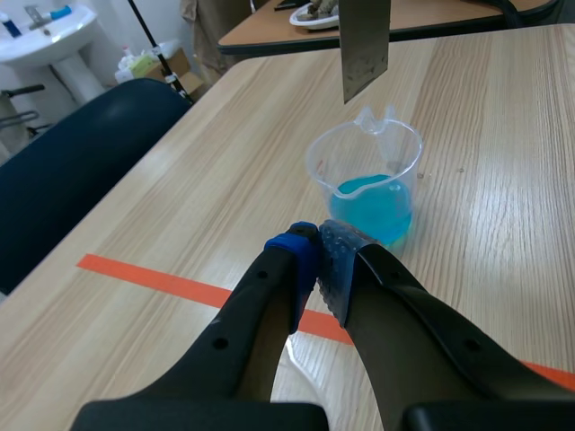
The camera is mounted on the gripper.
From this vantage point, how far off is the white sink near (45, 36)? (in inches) Approximately 74.7 in.
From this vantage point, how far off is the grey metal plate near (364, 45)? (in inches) Approximately 8.3 in.
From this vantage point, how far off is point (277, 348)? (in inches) Approximately 3.2 in.
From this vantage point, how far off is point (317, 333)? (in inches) Approximately 11.1 in.
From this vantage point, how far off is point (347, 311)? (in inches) Approximately 3.7 in.
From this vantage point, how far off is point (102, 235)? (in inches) Approximately 17.7 in.
